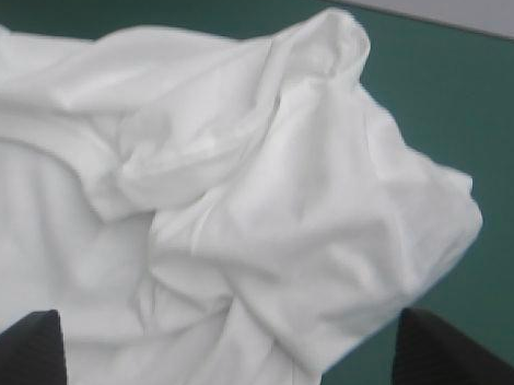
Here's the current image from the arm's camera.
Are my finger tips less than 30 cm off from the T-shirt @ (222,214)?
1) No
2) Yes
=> 2
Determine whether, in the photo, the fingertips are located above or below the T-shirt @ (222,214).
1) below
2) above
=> 1
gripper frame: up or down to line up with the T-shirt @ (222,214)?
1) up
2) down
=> 2
